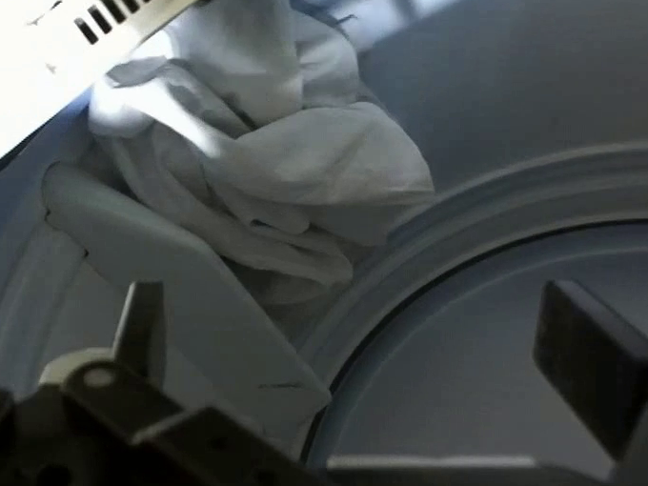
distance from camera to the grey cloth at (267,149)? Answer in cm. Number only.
50.4
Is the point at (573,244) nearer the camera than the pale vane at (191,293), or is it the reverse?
pale vane at (191,293)
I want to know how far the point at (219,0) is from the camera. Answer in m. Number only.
0.523
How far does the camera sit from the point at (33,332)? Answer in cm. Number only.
48.5
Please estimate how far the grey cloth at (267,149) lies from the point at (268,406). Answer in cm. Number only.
29.4
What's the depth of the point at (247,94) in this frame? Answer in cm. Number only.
52.6
